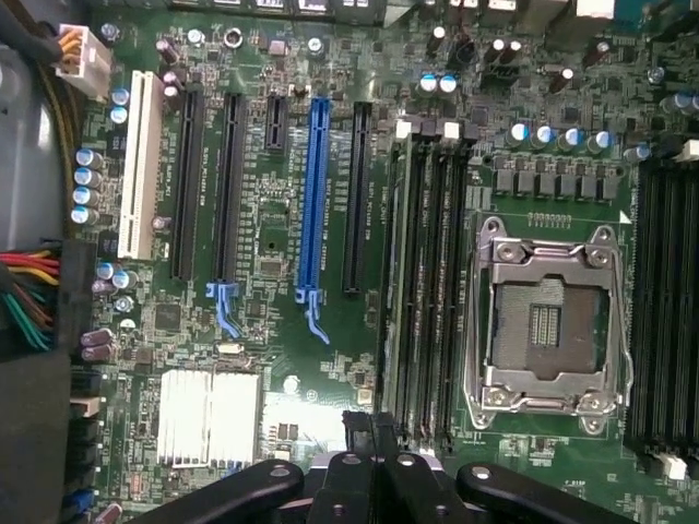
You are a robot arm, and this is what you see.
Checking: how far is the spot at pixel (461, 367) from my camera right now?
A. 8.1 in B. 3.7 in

A. 8.1 in

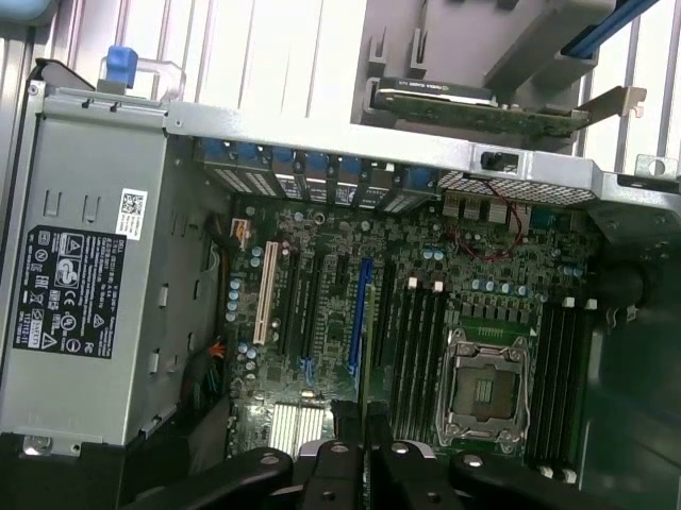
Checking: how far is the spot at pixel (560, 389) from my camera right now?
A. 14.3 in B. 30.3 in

A. 14.3 in

